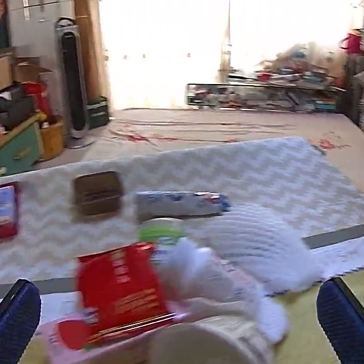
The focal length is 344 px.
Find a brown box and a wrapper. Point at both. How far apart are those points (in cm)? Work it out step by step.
Brown box: at (97, 191), depth ~ 45.6 cm
Wrapper: at (183, 202), depth ~ 43.5 cm
Offset in the image plane ~ 11.7 cm
Depth offset = 45.6 - 43.5 = 2.1 cm
Distance = sqrt(offset in the image plane**2 + depth offset**2) = sqrt(11.7**2 + 2.1**2) = 11.9 cm
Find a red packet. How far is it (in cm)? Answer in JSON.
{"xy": [122, 289], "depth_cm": 26.1}
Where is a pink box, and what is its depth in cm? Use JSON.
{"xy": [89, 344], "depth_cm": 23.6}
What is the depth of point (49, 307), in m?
0.31
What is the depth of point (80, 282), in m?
0.29
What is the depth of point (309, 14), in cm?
246.1
